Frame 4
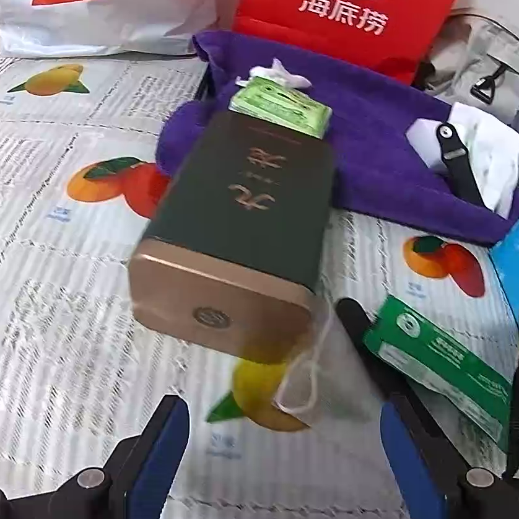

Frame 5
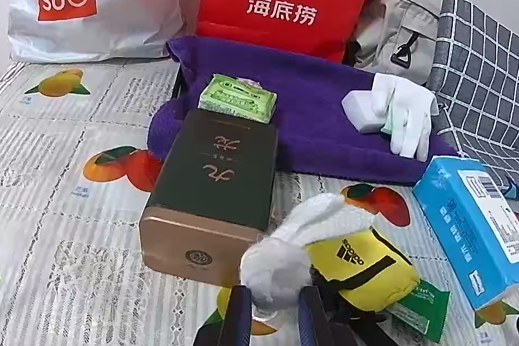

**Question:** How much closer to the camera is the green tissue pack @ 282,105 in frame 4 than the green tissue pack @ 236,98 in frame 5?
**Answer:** 7.0 cm

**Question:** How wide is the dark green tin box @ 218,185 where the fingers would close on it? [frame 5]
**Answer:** 7.6 cm

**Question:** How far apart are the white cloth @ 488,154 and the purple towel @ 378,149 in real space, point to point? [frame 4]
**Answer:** 11.0 cm

